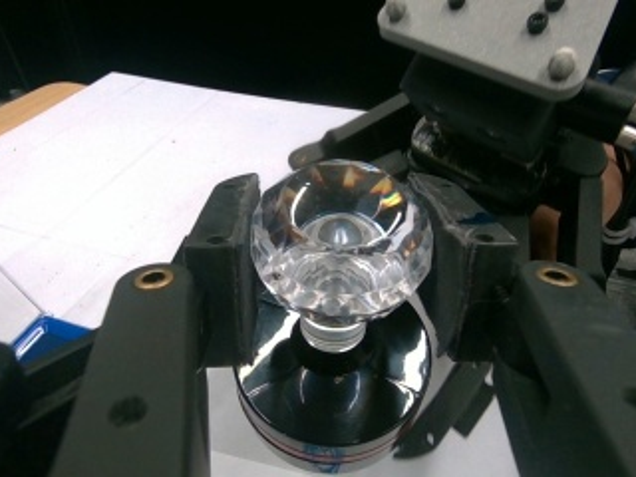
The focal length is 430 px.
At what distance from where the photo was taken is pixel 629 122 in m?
0.114

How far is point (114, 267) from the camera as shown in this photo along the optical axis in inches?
11.17

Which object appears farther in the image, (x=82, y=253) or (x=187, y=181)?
(x=187, y=181)

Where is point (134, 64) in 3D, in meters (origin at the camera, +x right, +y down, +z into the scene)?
(-0.465, -0.439, 1.076)

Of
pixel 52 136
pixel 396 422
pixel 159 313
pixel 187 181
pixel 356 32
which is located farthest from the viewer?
pixel 356 32

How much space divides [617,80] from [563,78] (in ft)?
0.098

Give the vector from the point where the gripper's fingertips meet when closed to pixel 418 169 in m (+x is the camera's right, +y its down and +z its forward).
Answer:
(0.034, -0.020, 0.050)

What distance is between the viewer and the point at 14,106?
49.6 cm

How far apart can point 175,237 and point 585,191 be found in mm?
253

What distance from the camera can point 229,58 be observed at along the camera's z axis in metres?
0.879

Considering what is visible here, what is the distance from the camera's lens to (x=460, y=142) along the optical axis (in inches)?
5.95

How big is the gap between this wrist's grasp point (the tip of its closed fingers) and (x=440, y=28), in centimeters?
5.9

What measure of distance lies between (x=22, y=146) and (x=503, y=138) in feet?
1.429

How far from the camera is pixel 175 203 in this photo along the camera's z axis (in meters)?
0.338

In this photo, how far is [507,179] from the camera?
0.144 meters

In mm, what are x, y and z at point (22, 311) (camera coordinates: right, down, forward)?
(-177, 44, 254)

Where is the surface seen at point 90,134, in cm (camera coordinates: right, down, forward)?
(-22.4, -10.3, 41.9)

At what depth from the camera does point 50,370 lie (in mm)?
68

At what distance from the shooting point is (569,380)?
0.189 feet

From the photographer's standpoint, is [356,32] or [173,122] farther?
[356,32]

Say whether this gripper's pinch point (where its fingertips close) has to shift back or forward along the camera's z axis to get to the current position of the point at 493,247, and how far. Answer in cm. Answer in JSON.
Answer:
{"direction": "back", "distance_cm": 2.8}

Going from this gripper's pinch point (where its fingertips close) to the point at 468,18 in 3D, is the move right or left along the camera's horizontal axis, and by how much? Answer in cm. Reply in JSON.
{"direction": "right", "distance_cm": 3.6}

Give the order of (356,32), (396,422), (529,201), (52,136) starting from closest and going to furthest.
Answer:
(396,422)
(529,201)
(52,136)
(356,32)

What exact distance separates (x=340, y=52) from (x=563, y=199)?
0.669 metres

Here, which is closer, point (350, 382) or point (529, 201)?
point (350, 382)

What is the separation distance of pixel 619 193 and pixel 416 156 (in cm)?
11.4

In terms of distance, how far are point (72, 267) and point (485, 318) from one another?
0.279 metres
